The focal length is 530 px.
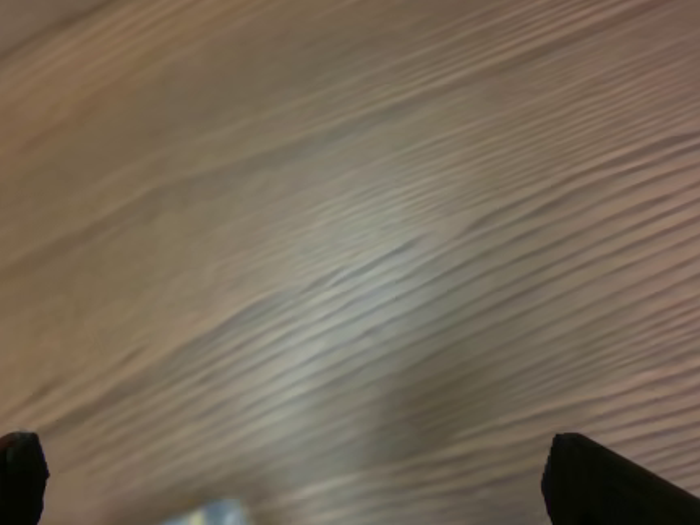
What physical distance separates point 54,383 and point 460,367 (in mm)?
272

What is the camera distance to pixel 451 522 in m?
0.314

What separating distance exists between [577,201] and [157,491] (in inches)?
12.62

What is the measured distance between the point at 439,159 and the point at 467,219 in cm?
4.3

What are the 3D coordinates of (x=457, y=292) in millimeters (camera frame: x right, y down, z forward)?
(65, 19, 333)

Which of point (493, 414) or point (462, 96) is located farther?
point (462, 96)

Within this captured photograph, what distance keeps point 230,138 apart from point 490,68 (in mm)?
176

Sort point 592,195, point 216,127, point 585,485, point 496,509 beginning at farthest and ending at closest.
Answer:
point 216,127
point 592,195
point 496,509
point 585,485

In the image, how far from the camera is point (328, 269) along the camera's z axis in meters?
0.341

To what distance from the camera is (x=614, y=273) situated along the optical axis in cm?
32.9

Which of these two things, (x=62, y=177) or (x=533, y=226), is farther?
(x=62, y=177)

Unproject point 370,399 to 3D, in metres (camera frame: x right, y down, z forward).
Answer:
(0.012, 0.085, 0.327)

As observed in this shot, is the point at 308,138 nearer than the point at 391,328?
No

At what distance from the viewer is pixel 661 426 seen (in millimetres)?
315

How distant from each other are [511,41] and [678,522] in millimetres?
341

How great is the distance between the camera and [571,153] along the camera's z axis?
13.41 inches

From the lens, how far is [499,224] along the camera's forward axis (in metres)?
0.338

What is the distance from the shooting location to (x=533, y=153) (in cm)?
34.3

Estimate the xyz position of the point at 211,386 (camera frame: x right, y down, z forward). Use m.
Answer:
(-0.091, 0.081, 0.335)

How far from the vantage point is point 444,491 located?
0.317 meters

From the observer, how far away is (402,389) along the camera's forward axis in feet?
1.072

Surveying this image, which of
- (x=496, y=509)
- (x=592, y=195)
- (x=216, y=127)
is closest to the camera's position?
(x=496, y=509)

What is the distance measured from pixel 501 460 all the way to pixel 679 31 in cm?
28.2
